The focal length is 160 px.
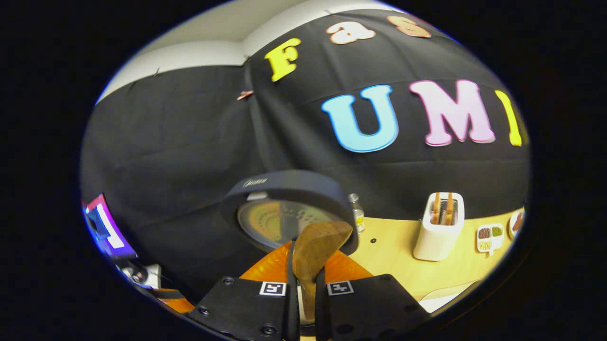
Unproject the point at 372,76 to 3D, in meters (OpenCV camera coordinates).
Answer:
(0.291, -0.470, 0.468)

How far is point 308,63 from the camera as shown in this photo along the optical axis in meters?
0.61

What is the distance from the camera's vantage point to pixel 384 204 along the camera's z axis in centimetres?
65.1

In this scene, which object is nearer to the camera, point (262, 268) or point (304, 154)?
point (262, 268)

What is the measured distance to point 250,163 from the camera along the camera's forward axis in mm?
961

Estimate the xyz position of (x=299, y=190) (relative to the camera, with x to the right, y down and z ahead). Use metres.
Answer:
(-0.005, 0.020, 0.161)

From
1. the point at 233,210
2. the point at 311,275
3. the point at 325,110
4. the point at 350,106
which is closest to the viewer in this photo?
the point at 311,275

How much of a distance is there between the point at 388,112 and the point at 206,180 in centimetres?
105.9

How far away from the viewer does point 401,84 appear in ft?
1.34

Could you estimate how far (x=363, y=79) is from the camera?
499mm

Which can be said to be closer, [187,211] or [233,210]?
[233,210]

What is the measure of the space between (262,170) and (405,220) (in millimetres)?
884

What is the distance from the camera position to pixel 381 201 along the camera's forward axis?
0.66m

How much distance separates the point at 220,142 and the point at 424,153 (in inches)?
43.10

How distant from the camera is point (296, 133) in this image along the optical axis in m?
0.77

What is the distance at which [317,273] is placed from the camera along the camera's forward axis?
80mm

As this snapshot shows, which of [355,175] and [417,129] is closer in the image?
[417,129]

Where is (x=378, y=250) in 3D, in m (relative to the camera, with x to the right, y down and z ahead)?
(0.266, 0.310, 0.436)

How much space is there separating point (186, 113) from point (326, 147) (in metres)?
0.92

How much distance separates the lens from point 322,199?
16.3 cm

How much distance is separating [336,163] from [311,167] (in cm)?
12.9

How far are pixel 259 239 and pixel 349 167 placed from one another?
0.58 metres

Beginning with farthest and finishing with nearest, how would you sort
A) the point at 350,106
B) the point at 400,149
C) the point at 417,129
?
the point at 350,106, the point at 400,149, the point at 417,129
